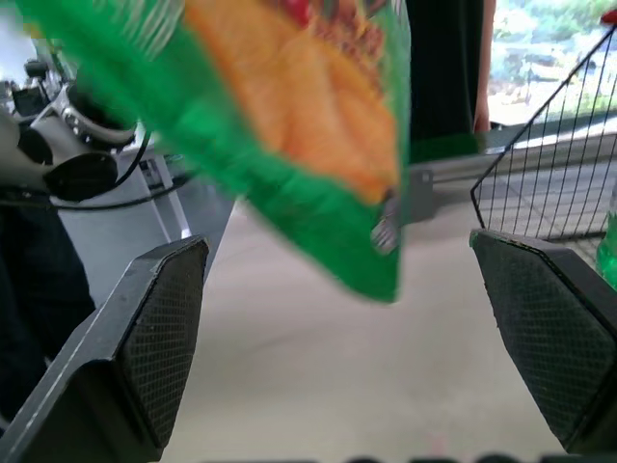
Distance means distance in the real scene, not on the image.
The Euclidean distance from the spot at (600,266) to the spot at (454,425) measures 19.2 centimetres.
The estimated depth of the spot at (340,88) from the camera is 12.7 centimetres.
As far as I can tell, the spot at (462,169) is 43.6 centimetres from the camera.
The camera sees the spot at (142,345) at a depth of 6.3 centimetres.
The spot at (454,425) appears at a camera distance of 23.1 centimetres.
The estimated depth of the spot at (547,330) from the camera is 7.3 centimetres.
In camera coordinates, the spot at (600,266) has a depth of 30.7 centimetres.
